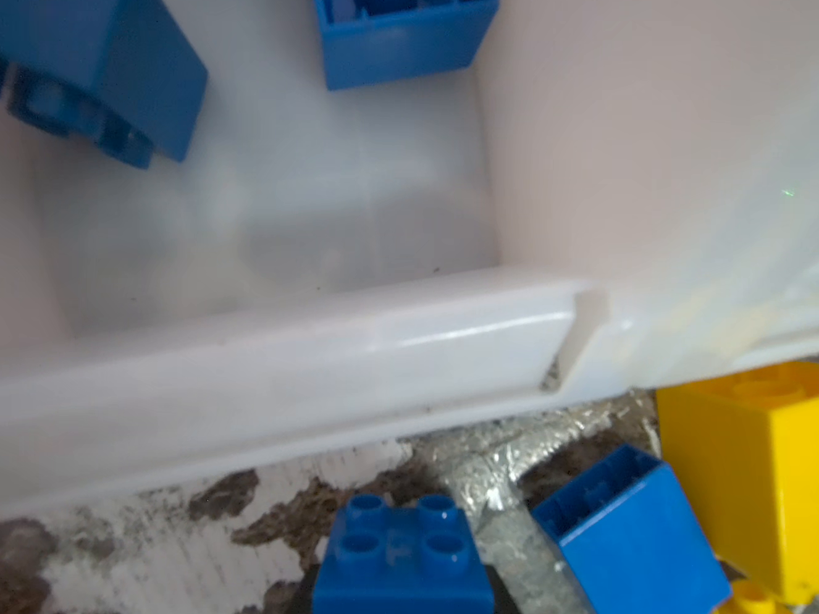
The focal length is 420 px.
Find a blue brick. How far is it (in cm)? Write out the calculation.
Location: (622, 525)
Opposite edges: (582, 586), (694, 516)
Size in the image = sqrt((694 - 582)^2 + (586 - 516)^2) = 132 px
Actual size ≈ 3.1 cm
Distance from the camera = focal length * actual size / size in the image = 420 * 3.1 / 132 = 9.9 cm
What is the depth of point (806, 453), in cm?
8.1
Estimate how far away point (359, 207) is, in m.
0.10
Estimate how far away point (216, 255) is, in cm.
9.4
